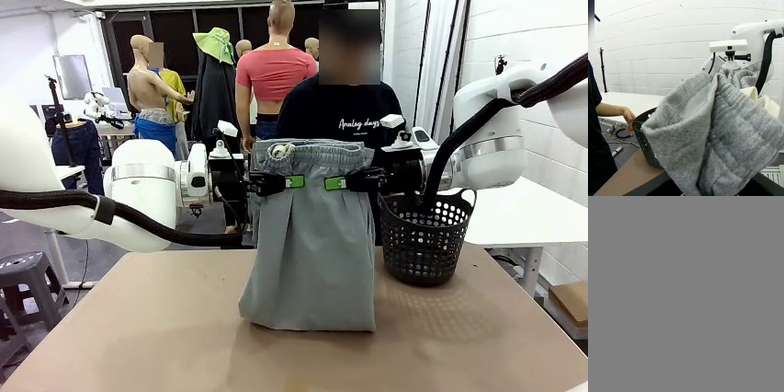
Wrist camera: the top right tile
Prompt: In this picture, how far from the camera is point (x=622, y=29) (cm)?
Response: ~181.8 cm

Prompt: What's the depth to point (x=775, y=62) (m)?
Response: ~1.383 m

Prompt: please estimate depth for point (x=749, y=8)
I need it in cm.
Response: ~129.6 cm

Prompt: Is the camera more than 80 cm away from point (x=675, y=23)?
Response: Yes

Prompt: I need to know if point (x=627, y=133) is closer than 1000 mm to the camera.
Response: No

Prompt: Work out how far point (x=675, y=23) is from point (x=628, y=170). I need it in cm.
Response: ~158.7 cm

